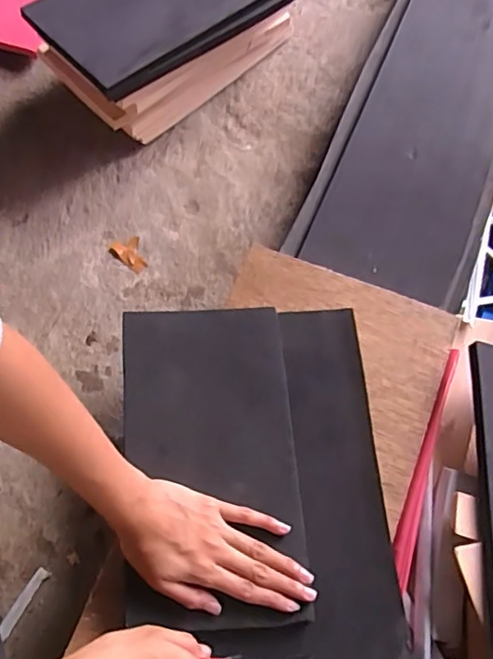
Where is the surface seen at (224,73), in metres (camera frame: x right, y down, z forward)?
(-0.036, -0.322, 0.751)

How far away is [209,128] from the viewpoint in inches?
29.57

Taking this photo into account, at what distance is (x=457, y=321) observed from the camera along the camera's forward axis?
2.022 ft

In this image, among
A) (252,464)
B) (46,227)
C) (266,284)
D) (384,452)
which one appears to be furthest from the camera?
(46,227)

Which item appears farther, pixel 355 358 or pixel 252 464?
pixel 355 358

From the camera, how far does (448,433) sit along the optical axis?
572 millimetres

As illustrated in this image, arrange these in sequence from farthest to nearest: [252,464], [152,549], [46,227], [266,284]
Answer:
[46,227] → [266,284] → [252,464] → [152,549]

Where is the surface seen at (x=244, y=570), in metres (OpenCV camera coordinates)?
(-0.005, 0.197, 0.449)

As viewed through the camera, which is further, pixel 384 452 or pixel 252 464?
pixel 384 452

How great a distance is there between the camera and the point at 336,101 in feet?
2.602

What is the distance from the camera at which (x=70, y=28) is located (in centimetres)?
60.4

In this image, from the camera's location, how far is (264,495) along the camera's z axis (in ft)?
1.581

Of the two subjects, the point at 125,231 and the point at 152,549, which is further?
the point at 125,231

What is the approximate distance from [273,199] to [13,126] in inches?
13.74

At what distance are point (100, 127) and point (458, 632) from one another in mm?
654

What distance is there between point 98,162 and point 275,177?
22.3 cm

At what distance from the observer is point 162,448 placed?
491mm

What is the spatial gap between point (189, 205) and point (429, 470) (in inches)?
15.93

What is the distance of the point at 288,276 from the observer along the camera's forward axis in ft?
1.990

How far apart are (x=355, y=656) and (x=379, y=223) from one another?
17.61 inches

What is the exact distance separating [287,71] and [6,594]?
0.734 metres

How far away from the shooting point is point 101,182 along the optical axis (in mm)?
695

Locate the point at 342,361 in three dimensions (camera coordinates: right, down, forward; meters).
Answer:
(0.087, 0.035, 0.565)
